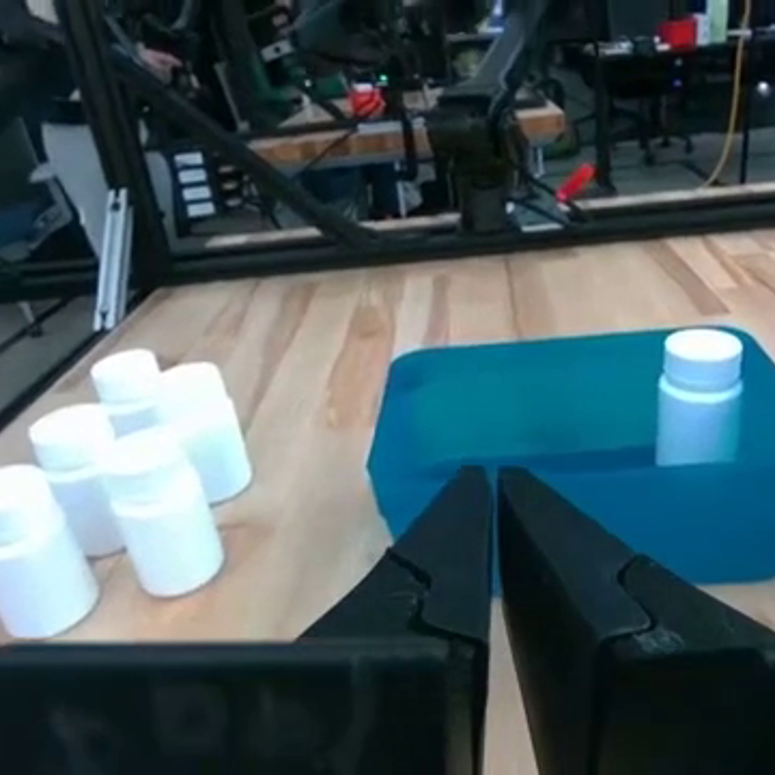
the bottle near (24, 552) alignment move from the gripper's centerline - 7.4 inches left, then 4.6 inches down
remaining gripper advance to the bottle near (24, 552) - 6.2 inches
